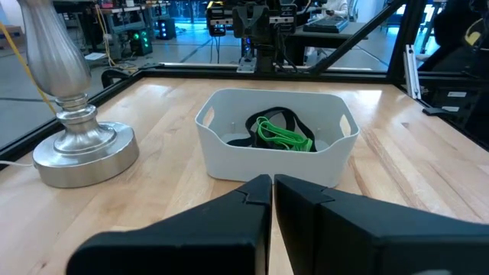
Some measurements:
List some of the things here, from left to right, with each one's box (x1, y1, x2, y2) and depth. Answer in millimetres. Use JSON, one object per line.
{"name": "silver metal lamp", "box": [18, 0, 139, 188], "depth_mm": 323}
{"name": "black computer tower", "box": [129, 29, 153, 56], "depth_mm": 3656}
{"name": "black computer tower", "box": [157, 18, 176, 40], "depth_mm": 4062}
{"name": "white plastic bin", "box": [196, 89, 359, 187], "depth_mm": 404}
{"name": "black strap", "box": [227, 107, 317, 152], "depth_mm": 389}
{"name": "green cable", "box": [257, 116, 313, 152], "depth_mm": 355}
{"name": "black keyboard", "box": [303, 17, 348, 34], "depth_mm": 1090}

